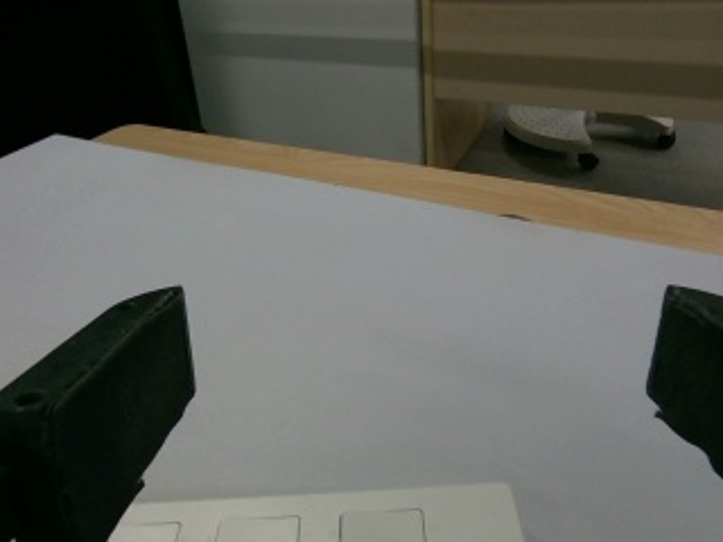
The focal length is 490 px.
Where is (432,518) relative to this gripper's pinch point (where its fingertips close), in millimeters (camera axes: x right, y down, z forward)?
(13, 81, 60)

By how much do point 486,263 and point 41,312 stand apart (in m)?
0.297

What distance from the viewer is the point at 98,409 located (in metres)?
0.067

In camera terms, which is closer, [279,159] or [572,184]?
[279,159]

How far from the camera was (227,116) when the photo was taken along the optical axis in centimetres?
179.9

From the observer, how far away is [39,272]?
1.217 ft

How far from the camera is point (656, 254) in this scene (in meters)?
0.311

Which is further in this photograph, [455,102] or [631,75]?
[455,102]

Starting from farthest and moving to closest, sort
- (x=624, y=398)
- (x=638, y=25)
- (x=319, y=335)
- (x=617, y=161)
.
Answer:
1. (x=617, y=161)
2. (x=638, y=25)
3. (x=319, y=335)
4. (x=624, y=398)

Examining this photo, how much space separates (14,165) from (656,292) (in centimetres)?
62.3

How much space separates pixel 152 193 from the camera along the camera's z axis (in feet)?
1.500

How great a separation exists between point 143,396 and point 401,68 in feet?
4.815

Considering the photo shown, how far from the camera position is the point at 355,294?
1.019 ft

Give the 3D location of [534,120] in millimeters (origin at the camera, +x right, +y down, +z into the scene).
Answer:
(616, -535, 1724)

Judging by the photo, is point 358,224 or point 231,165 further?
point 231,165

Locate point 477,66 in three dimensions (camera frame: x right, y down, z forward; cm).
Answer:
(31.8, -55.8, 132.6)

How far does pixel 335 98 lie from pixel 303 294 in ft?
4.464

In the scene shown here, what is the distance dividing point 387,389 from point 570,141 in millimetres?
1613

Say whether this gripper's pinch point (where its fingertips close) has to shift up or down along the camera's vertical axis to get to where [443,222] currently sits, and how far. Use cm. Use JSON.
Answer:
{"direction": "up", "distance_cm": 4.3}

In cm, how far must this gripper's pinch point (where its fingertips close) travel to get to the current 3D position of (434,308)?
18.5

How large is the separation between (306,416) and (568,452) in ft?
0.397

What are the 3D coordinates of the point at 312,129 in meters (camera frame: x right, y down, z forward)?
(-0.163, -0.477, 1.664)

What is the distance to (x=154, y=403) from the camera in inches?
3.17

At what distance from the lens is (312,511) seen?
0.179m

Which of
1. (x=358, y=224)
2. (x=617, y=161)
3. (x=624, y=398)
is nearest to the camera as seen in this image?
(x=624, y=398)

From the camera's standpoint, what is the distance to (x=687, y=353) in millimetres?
81

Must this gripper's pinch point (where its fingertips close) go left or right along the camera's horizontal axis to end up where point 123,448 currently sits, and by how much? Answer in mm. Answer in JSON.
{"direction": "left", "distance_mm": 47}
